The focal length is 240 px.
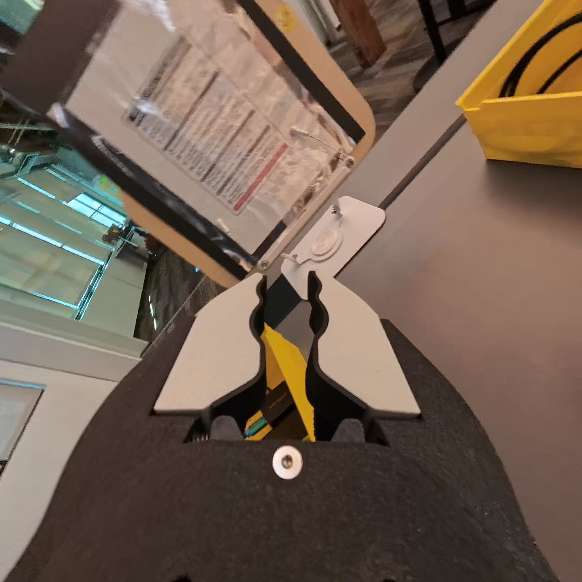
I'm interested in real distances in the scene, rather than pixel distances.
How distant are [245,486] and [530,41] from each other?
51.8 centimetres

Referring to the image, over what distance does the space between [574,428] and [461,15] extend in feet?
9.133

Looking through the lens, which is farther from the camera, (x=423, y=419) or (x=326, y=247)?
(x=326, y=247)

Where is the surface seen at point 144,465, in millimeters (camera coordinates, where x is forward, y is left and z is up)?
(49, 30, -35)

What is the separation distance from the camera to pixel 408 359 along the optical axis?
7.8 centimetres

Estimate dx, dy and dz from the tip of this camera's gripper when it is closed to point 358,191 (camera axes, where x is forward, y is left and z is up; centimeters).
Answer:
(38.7, -14.9, 20.8)

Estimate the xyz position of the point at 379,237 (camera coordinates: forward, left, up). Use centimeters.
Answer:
(43.4, -15.8, 9.5)

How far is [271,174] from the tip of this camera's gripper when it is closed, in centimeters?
26.4

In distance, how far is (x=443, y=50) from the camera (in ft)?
4.893

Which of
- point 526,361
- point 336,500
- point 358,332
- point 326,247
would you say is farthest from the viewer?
point 326,247

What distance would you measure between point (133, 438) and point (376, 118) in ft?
8.058

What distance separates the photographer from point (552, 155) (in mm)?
282

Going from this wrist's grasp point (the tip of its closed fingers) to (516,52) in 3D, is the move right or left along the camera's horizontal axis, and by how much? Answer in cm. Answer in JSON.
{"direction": "right", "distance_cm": 27.7}

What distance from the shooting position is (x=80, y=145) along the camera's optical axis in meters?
0.311

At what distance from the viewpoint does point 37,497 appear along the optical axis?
1.867 metres

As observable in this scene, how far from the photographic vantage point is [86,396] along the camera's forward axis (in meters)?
2.648

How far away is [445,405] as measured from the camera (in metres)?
0.064

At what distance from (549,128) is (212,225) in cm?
40.9

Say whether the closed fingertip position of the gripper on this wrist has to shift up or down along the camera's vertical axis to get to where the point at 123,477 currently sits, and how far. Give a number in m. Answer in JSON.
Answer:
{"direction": "down", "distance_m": 0.046}

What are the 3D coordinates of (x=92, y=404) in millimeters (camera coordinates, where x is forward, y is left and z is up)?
(2640, 2145, -1224)

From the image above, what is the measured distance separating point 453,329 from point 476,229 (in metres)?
0.144

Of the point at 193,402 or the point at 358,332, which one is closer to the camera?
the point at 193,402

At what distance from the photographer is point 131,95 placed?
0.982 feet

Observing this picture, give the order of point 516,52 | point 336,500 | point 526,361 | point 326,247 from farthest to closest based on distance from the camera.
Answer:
point 326,247, point 516,52, point 526,361, point 336,500

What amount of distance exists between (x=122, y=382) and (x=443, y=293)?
353mm

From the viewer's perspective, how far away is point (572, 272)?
9.69 inches

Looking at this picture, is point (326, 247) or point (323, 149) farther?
point (326, 247)
